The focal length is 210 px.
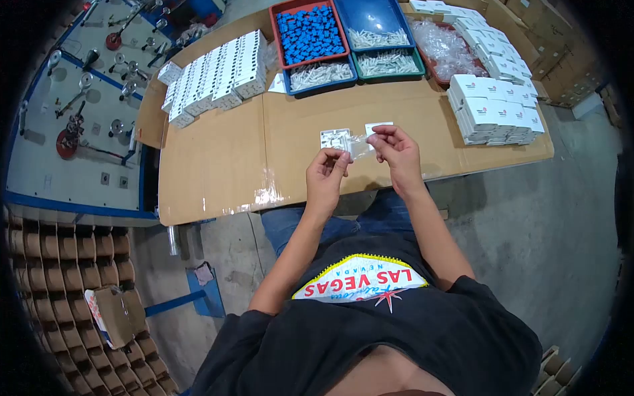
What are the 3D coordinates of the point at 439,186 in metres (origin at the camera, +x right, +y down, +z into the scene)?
(0.759, -0.076, 1.107)

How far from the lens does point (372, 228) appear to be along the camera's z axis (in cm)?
46.9

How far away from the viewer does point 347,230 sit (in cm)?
48.6

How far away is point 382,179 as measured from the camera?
1.755 feet

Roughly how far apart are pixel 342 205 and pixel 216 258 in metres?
1.063

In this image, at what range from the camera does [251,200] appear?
62.2 cm

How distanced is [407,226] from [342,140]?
299mm

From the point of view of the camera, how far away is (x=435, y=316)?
19.3cm

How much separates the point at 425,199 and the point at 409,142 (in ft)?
0.348

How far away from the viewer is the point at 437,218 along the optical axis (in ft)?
1.085

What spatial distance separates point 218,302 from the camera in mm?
1423

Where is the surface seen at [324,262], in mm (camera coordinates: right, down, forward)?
(14, 126, 392)

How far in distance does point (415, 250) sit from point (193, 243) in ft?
5.590

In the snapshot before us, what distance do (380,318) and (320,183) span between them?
0.806 feet

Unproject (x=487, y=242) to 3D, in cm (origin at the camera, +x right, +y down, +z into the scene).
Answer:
(122.2, 31.9, 107.0)

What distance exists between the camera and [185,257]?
4.923ft

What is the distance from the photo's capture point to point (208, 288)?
1.425 m

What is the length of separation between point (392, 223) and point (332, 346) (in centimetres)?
34.1
